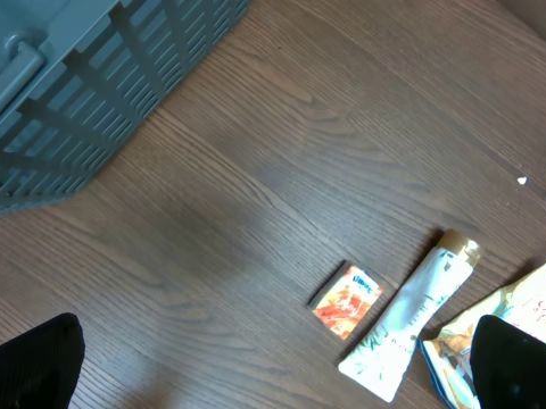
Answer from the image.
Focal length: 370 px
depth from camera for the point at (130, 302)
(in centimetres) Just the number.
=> 42.7
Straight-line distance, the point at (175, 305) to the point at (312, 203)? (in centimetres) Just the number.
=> 20.1
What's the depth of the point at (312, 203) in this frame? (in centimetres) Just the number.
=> 44.9
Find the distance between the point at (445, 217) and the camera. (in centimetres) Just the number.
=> 46.4
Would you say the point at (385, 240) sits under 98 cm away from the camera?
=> yep
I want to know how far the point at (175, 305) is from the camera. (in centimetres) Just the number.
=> 43.1
